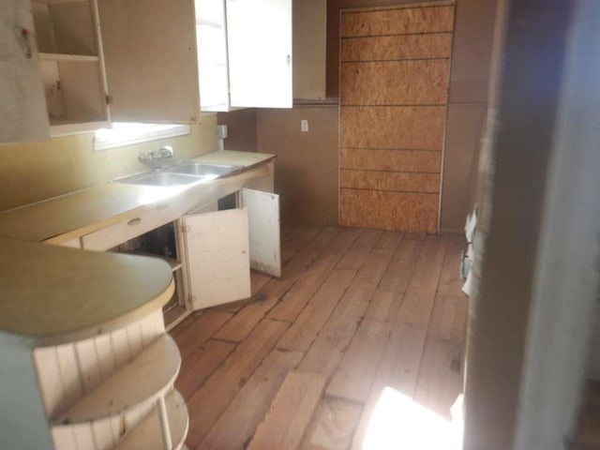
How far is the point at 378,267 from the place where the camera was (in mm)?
3838

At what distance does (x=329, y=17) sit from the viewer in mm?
4383

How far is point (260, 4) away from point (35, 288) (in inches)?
111

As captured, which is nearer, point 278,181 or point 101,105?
point 101,105

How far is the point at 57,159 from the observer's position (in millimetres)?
2609

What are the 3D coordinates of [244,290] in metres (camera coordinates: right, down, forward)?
(-0.39, 0.45, 3.22)

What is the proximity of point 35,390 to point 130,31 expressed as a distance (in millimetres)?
2068

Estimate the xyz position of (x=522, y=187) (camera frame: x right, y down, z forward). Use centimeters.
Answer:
(14, -2, 29)

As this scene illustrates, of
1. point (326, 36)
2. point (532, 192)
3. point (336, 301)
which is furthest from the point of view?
point (326, 36)

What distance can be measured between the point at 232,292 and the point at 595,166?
3002mm

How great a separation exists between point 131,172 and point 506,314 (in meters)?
3.20

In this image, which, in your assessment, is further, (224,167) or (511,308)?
(224,167)

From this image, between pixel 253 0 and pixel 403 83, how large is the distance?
5.34ft

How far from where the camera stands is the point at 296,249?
4266 mm

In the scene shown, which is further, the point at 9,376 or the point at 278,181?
the point at 278,181

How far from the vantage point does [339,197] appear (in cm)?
488

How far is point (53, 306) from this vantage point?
1278 millimetres

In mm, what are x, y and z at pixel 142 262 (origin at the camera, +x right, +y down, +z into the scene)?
(-532, 129, 1564)

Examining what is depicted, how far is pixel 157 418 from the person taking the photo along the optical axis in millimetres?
1568

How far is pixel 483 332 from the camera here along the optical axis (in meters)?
0.33

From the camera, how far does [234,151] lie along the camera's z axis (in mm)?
4336

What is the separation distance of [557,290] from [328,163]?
4.59 meters

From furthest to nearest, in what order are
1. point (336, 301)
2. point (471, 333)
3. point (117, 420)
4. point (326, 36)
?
1. point (326, 36)
2. point (336, 301)
3. point (117, 420)
4. point (471, 333)
